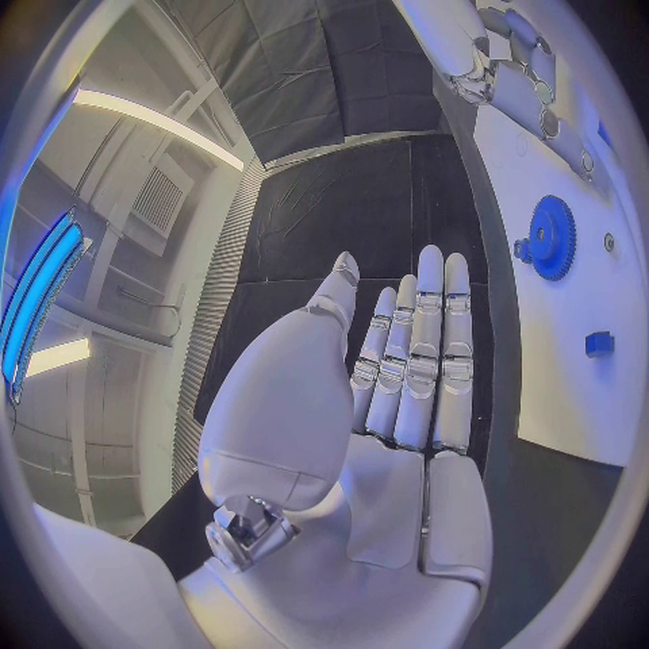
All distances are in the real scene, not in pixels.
Straight-line distance, the spot at (x=176, y=248) to the spot at (x=175, y=304): 54.5cm.
The 3D distance between the spot at (x=245, y=219) and the spot at (x=183, y=430) comes to 133.0cm.
The distance separating the spot at (x=434, y=142) and the spot at (x=448, y=157) is roughly 13.7cm.
Checking the spot at (x=448, y=157) against the spot at (x=183, y=430), the one with less depth is the spot at (x=448, y=157).
Between the spot at (x=176, y=248) and the spot at (x=245, y=219), the object deeper in the scene is the spot at (x=176, y=248).
